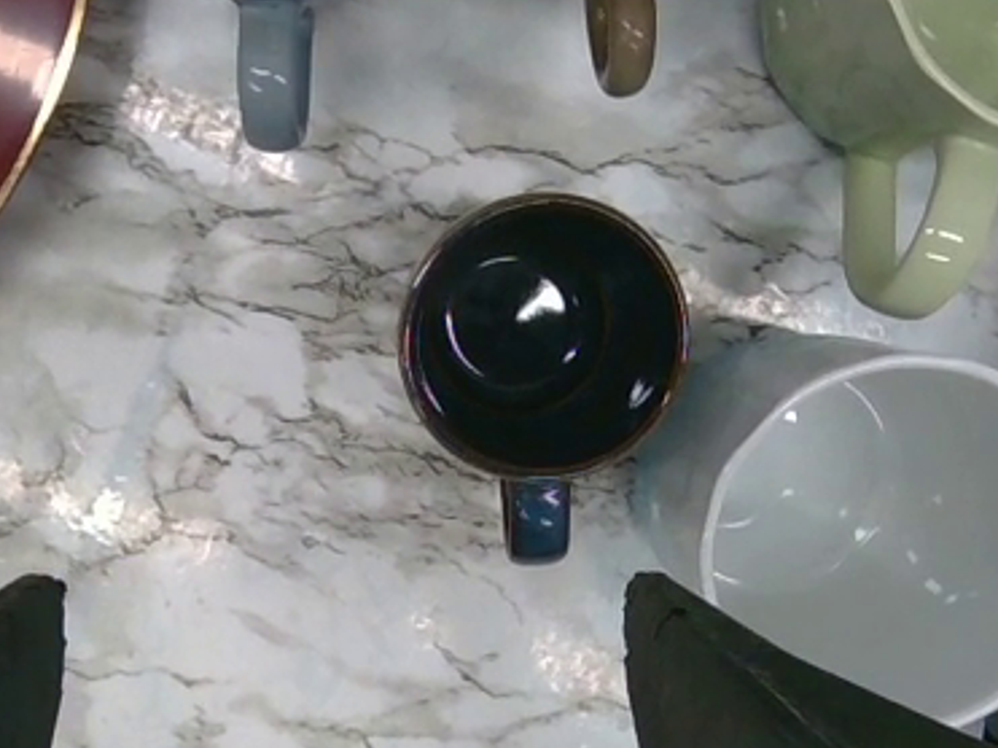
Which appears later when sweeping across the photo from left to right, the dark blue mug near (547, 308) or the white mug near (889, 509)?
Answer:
the white mug
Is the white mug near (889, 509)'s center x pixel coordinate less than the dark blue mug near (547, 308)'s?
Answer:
no
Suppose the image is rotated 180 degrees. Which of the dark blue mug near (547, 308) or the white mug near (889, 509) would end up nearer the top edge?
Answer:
the white mug
